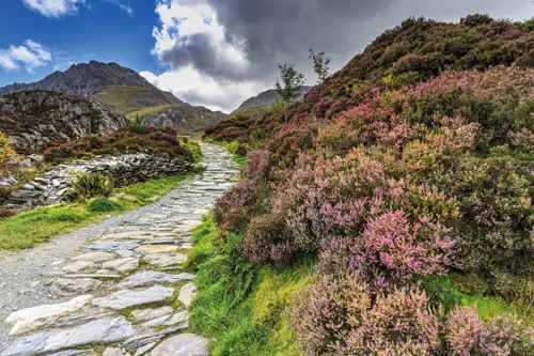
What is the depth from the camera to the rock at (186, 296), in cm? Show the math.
Edge pixels: (193, 282), (183, 304)
Real size parallel to the image plane ≈ 38.2 cm
Size in the image = √((193 − 183)² + (304 − 282)²) = 24 px
Focal length ≈ 260 px
Distance = focal length × real size ÷ size in the image = 260 × 38.2 ÷ 24 = 413.8 cm
